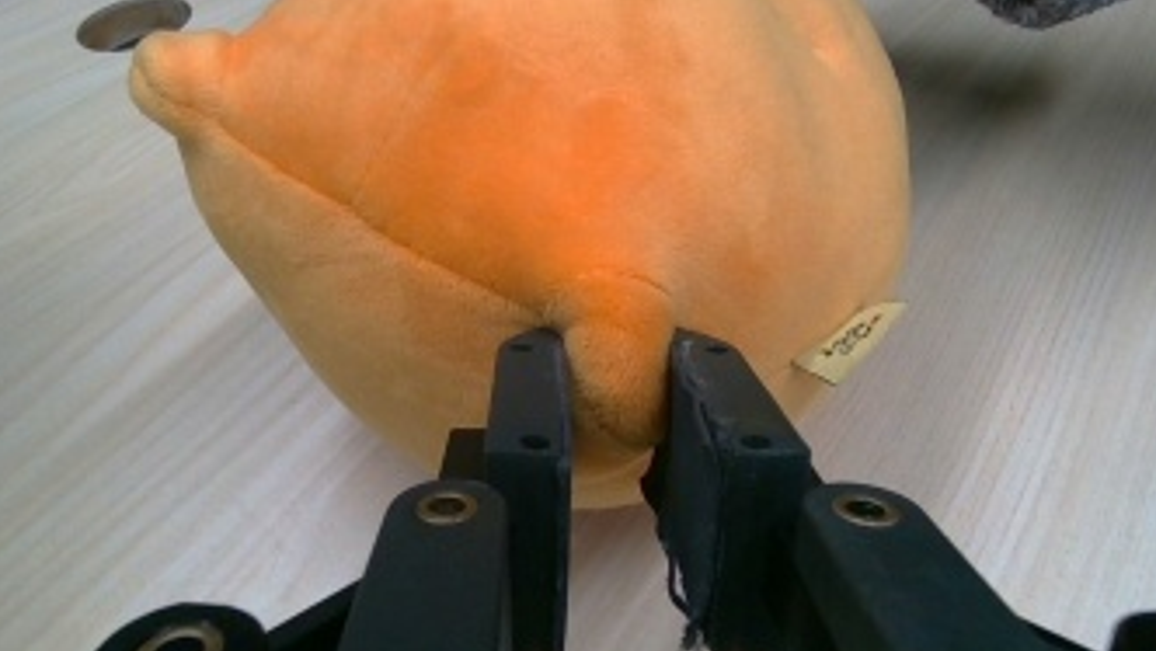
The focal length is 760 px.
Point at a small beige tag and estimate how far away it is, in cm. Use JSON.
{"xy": [837, 356], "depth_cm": 11.9}
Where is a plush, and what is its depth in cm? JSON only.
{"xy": [524, 134], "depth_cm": 9.2}
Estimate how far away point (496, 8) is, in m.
0.095
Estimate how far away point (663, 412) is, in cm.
9.2
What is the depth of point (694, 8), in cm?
9.6
